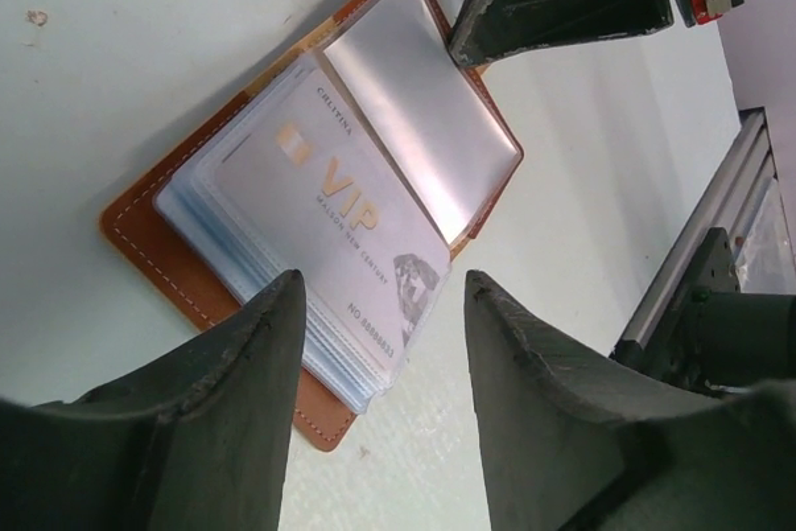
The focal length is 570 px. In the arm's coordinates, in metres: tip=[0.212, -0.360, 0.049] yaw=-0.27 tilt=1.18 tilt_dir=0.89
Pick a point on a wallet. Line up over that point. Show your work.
Wallet: at (466, 180)
Spot straight below the gripper: (323, 284)
Gap right in the image ≈ 0.079 m
Gap up in the image ≈ 0.043 m
Image right, in the arm's axes = (cos(yaw), sin(yaw)) = (cos(-0.27), sin(-0.27)) = (0.964, -0.267)
Image up, in the arm's axes = (-sin(yaw), cos(yaw)) = (0.267, 0.964)
Move = gap right * image right + gap up * image up = 0.079 * (0.964, -0.267) + 0.043 * (0.267, 0.964) = (0.088, 0.020) m
Target = tip + move = (0.212, -0.360) + (0.088, 0.020) = (0.300, -0.340) m
Length of the move = sqrt(0.088^2 + 0.020^2) = 0.090 m
Lined up before moving (within 0.02 m)? 0.090 >= 0.02, so no
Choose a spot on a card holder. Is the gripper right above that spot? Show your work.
Card holder: at (136, 227)
Spot straight below the gripper: (323, 284)
Gap right in the image ≈ -0.049 m
Gap up in the image ≈ 0.015 m
Image right, in the arm's axes = (cos(yaw), sin(yaw)) = (cos(-0.27), sin(-0.27)) = (0.964, -0.267)
Image up, in the arm's axes = (-sin(yaw), cos(yaw)) = (0.267, 0.964)
Move = gap right * image right + gap up * image up = -0.049 * (0.964, -0.267) + 0.015 * (0.267, 0.964) = (-0.043, 0.028) m
Target = tip + move = (0.212, -0.360) + (-0.043, 0.028) = (0.169, -0.332) m
Length of the move = sqrt((-0.043)^2 + 0.028^2) = 0.051 m
Lined up (within 0.02 m)? 0.051 >= 0.02, so no
